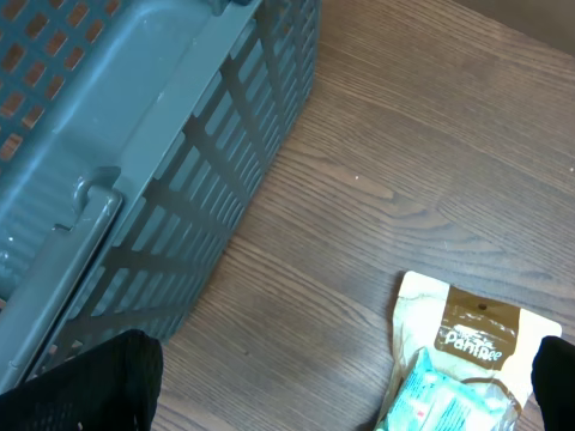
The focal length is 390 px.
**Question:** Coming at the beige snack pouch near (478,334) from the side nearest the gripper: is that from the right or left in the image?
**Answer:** left

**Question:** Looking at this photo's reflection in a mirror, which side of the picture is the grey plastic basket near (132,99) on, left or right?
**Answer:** right

